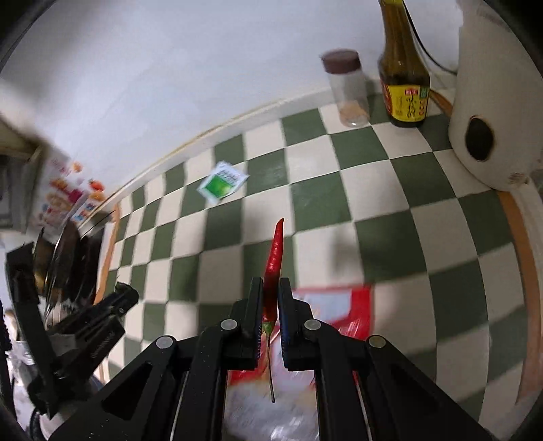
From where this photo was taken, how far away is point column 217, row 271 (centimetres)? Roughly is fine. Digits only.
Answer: 30
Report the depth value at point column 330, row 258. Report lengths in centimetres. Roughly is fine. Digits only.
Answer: 25
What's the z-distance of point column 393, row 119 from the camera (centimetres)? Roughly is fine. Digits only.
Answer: 27
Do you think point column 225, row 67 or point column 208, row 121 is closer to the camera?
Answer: point column 225, row 67
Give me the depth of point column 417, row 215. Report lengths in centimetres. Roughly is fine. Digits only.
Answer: 22
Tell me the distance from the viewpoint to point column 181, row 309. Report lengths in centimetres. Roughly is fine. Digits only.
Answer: 30
